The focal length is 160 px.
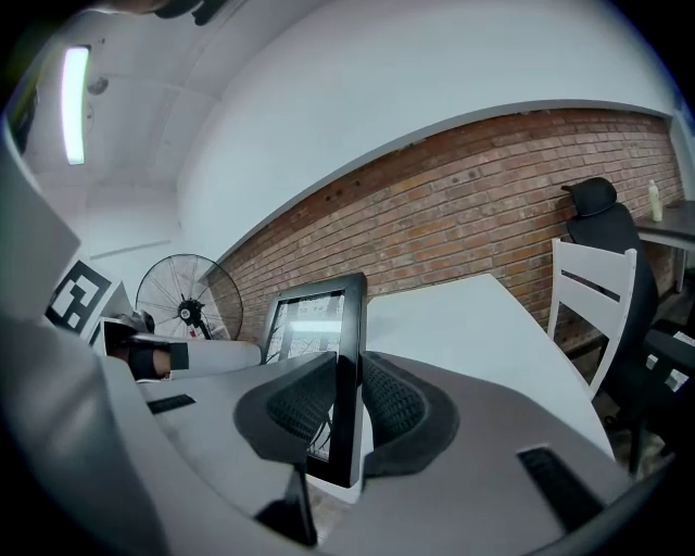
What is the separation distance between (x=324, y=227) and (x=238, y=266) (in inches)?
44.34

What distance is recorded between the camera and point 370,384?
0.093 m

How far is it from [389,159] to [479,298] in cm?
73.0

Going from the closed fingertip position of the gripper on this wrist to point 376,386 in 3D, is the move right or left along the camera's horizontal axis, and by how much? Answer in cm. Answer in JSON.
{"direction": "right", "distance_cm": 2.4}

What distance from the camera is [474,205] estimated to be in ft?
1.973

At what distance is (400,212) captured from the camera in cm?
75.5

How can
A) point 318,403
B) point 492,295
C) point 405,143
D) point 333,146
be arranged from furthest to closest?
point 333,146, point 405,143, point 492,295, point 318,403

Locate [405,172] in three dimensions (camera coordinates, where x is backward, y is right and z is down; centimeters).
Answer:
(-69.2, 27.2, -48.6)

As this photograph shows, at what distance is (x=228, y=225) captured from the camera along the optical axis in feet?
3.926

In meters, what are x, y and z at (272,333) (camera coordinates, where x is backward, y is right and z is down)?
(-0.143, -0.072, 0.057)

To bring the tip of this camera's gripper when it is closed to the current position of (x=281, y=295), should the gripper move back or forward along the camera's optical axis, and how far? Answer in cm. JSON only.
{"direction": "forward", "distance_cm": 4.9}

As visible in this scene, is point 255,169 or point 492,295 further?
point 255,169

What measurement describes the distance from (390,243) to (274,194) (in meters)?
0.746

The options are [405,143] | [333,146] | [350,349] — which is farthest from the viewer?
[333,146]

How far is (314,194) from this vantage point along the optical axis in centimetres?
93.0

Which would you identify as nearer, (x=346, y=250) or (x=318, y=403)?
(x=318, y=403)

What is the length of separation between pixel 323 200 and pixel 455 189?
0.699 m

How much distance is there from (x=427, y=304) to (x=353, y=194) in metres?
0.652

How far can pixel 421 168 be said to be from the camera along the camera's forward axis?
2.154 feet

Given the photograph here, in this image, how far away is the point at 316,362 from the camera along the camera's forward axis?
9.1 centimetres

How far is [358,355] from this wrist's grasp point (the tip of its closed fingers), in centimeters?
1.5

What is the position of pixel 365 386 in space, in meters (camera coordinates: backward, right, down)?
(-0.097, 0.011, 0.075)

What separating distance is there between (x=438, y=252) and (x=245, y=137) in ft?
4.954

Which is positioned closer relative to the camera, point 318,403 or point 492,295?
point 318,403

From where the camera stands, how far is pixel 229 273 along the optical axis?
161.5cm

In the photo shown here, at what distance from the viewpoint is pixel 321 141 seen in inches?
27.25

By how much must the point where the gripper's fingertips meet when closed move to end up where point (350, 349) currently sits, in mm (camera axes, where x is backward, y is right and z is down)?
(-6, 8, 1)
